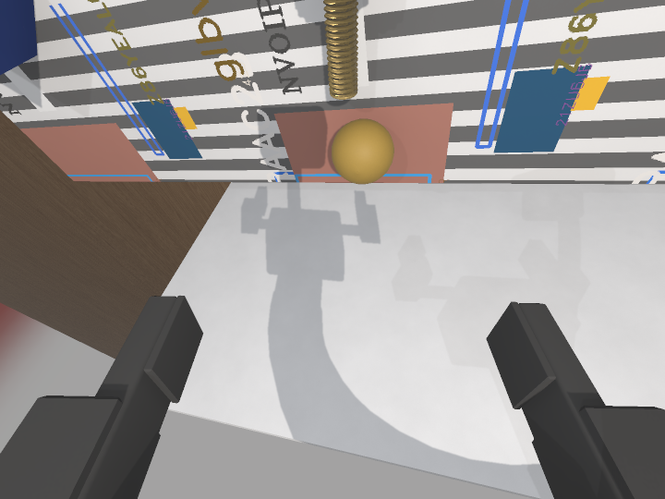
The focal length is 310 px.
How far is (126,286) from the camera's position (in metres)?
2.276

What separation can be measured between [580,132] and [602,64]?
0.123ft

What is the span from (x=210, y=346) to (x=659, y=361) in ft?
1.584

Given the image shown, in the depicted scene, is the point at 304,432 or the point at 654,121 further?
the point at 304,432

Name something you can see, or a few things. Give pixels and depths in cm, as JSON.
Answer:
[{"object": "bolt", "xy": [342, 47], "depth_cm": 14.8}, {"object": "ball", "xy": [362, 151], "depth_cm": 17.8}]

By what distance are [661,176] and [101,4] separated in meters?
0.350

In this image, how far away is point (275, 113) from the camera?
21.1 cm

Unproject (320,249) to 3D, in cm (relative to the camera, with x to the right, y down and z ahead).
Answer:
(-1.7, 0.1, 46.2)

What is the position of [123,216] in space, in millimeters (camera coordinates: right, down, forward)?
(-1031, -162, 1525)

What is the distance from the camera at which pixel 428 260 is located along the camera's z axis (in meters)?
0.419

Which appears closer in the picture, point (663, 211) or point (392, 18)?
point (392, 18)

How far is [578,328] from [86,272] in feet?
9.123

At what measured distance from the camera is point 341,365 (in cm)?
35.1

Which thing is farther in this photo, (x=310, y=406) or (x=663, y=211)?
(x=663, y=211)

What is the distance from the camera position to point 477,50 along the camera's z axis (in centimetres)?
15.8

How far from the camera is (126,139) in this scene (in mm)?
260

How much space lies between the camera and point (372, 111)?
0.195 meters

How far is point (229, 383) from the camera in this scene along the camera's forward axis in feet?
1.180
